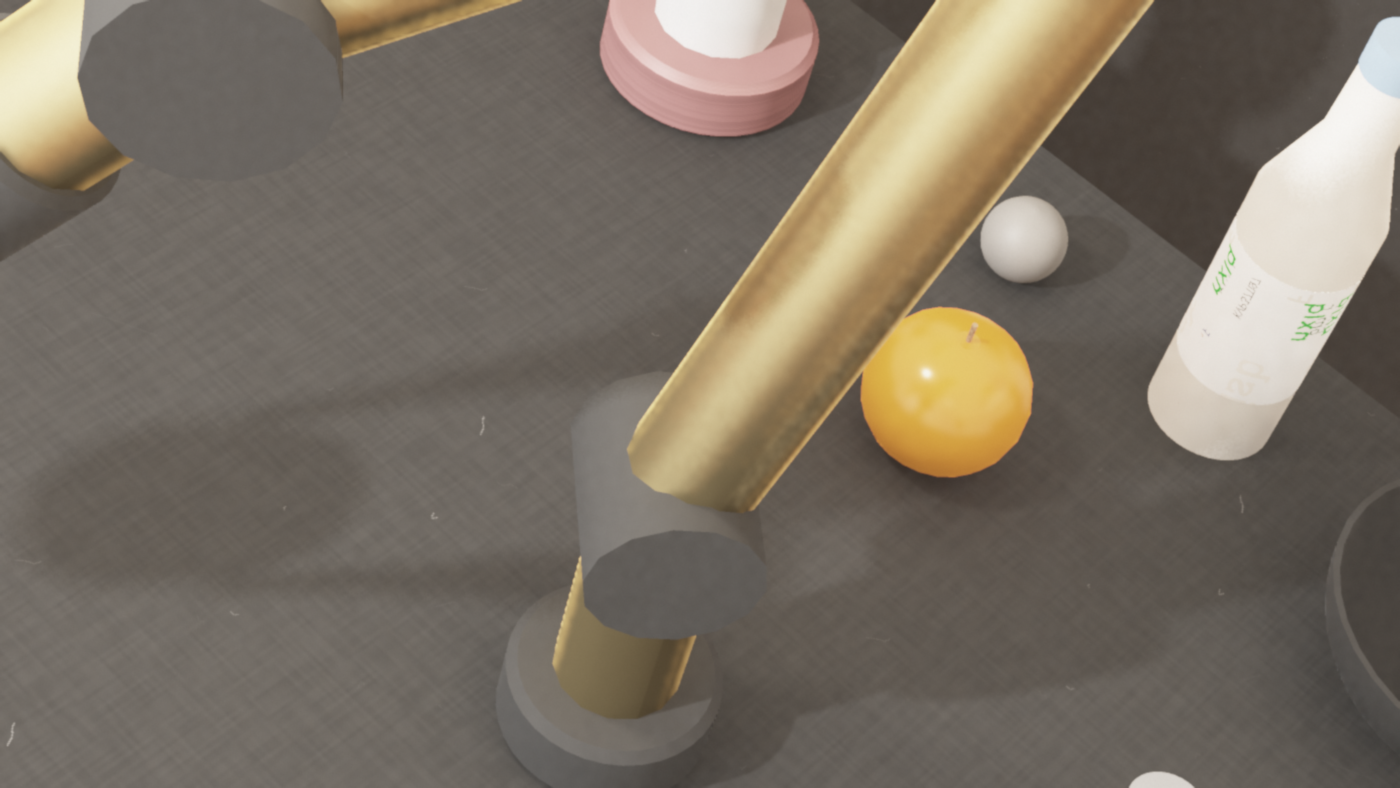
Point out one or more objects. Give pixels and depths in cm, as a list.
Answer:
- ball (1024, 239): 118.1 cm

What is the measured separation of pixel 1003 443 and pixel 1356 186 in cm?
18.2

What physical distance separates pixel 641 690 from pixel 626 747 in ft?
0.078

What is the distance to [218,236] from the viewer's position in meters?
1.127

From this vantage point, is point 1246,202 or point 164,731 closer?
point 164,731

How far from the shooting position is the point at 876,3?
5.980 ft

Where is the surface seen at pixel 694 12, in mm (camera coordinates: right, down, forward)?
(-3, -182, 1204)

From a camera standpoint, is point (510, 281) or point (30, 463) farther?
point (510, 281)

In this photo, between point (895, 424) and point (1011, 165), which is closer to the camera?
point (1011, 165)

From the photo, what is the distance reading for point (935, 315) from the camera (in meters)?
1.095

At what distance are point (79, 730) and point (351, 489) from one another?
159 millimetres

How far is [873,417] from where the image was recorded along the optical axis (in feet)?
3.591

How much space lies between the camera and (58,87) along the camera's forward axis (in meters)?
0.657

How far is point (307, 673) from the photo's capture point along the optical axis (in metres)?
0.989

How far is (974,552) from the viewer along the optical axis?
3.600ft

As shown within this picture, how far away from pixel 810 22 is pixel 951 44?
52.8 cm

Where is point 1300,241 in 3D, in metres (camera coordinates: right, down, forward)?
(0.252, -0.064, 1.060)

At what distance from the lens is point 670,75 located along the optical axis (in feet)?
3.965
